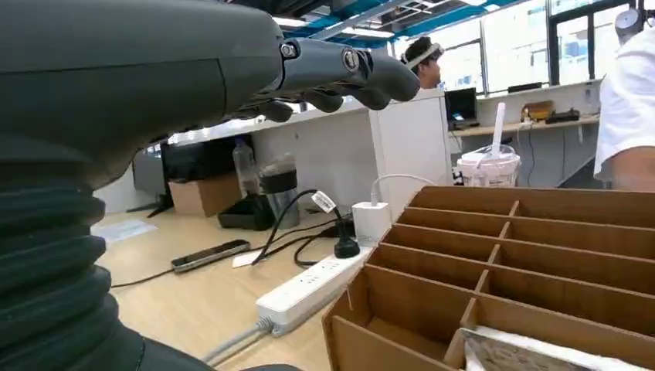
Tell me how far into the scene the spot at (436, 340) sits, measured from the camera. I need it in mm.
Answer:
Approximately 274 mm
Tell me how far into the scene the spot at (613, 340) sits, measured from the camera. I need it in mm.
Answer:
Approximately 180 mm
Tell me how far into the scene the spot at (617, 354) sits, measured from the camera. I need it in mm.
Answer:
Approximately 180 mm
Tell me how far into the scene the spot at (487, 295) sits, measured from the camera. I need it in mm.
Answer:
Approximately 227 mm
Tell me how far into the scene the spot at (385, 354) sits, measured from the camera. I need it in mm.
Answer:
Approximately 228 mm
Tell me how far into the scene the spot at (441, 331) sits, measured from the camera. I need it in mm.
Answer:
Approximately 267 mm
